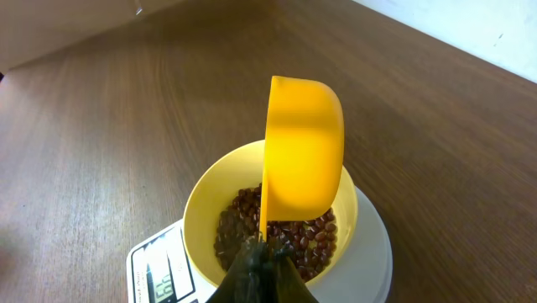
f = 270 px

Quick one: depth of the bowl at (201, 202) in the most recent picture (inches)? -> Measured from the camera, the bowl at (201, 202) in the most recent picture is 8.2 in away.
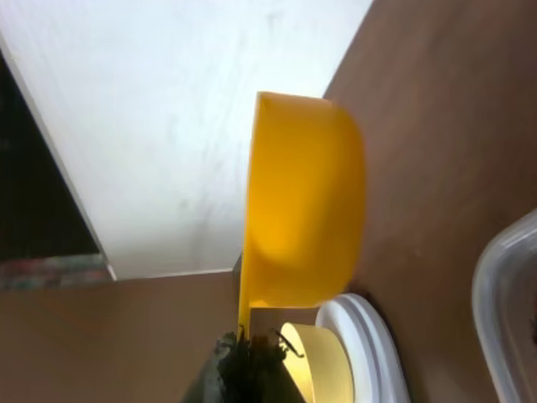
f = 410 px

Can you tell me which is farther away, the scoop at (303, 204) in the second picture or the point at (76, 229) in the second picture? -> Of the scoop at (303, 204) in the second picture and the point at (76, 229) in the second picture, the more distant from the viewpoint is the point at (76, 229) in the second picture.
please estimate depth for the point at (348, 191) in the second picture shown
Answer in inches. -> The camera is separated from the point at (348, 191) in the second picture shown by 3.9 in.
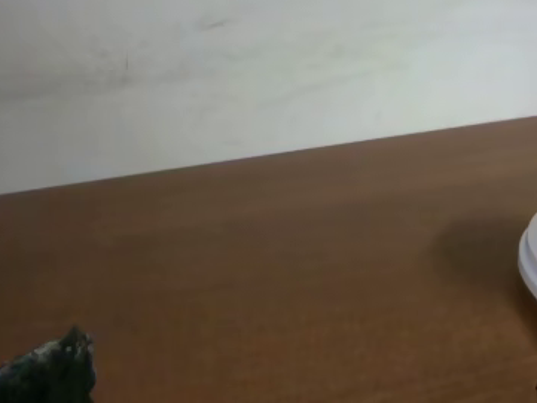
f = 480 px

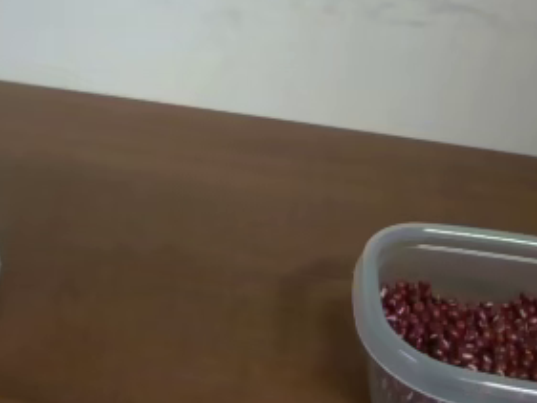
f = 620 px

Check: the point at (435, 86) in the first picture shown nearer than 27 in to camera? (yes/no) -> Yes
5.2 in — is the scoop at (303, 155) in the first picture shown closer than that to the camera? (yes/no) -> Yes
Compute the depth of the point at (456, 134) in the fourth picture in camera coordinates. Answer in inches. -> The distance between the lens and the point at (456, 134) in the fourth picture is 24.1 in.
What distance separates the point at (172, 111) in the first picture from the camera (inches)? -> The point at (172, 111) in the first picture lies at roughly 16.8 in from the camera.
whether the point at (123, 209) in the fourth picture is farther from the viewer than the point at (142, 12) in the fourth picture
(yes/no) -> No
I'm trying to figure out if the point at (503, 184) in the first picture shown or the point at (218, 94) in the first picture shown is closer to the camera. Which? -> Between the point at (503, 184) in the first picture shown and the point at (218, 94) in the first picture shown, the one more in the foreground is the point at (503, 184) in the first picture shown.
